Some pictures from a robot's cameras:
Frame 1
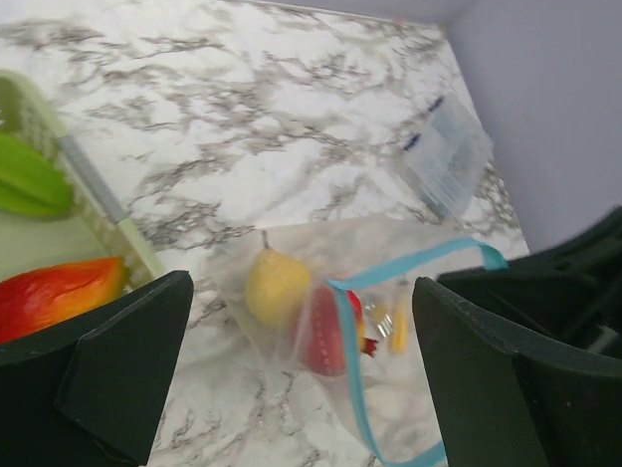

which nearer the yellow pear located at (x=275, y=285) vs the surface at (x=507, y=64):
The yellow pear located at (x=275, y=285).
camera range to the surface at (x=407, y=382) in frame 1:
0.524 meters.
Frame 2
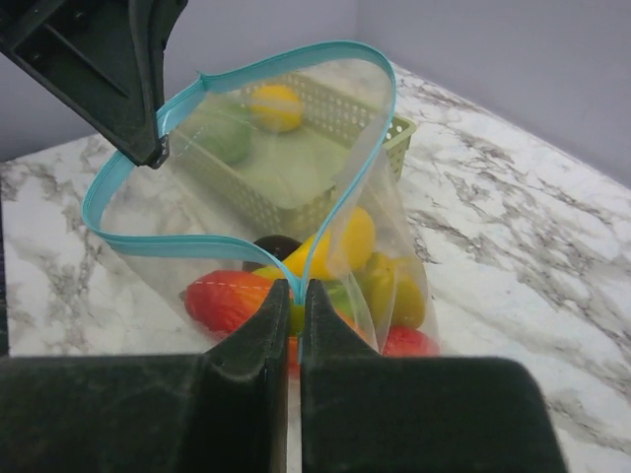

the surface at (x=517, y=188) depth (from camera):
0.500 meters.
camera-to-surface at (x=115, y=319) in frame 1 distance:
0.097 meters.
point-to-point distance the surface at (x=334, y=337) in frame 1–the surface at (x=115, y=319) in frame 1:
0.273 meters.
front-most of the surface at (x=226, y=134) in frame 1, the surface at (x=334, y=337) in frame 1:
The surface at (x=334, y=337) in frame 1.
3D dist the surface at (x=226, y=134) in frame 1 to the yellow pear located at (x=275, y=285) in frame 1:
0.209 meters.
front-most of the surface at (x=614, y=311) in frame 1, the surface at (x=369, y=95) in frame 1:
The surface at (x=614, y=311) in frame 1.
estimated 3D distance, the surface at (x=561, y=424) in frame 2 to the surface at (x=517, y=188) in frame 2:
0.294 meters.
